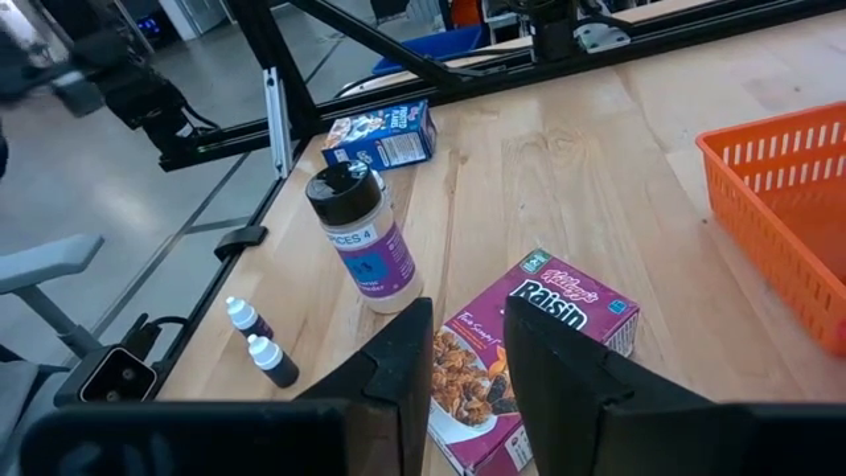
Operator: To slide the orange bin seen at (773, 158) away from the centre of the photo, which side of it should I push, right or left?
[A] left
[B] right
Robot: [A] left
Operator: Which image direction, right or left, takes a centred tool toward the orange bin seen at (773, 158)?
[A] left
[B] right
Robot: [B] right
